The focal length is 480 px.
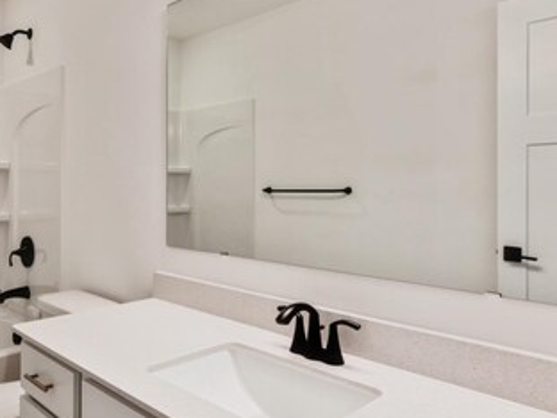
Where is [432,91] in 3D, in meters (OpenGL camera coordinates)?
(0.36, 0.29, -1.25)

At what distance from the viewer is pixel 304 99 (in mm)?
1482

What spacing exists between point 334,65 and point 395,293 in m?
0.65

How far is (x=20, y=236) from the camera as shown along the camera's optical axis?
280 centimetres

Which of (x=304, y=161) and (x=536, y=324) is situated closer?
(x=536, y=324)

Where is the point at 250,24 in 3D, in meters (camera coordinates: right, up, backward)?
(-0.10, 0.62, -1.60)

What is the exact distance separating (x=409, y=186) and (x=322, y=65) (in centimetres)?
44

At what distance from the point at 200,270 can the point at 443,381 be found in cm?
88

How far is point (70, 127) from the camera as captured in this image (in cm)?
238

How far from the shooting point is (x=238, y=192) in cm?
166

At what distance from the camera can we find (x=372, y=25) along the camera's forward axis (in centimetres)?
134

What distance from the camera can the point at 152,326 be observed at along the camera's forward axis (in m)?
1.50

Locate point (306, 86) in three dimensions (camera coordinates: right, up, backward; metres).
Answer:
(0.07, 0.37, -1.48)

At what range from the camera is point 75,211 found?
2372 millimetres

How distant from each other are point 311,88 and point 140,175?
899mm

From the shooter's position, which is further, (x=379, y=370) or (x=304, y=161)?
(x=304, y=161)

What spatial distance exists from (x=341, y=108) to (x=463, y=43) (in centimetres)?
34

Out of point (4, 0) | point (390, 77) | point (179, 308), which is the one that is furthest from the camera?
point (4, 0)

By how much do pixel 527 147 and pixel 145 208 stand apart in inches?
54.5

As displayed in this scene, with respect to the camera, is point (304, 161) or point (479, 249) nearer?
point (479, 249)

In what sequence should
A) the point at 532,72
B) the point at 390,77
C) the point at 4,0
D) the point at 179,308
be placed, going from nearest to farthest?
the point at 532,72 < the point at 390,77 < the point at 179,308 < the point at 4,0

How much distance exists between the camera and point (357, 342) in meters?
1.35

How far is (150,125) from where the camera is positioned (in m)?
1.95
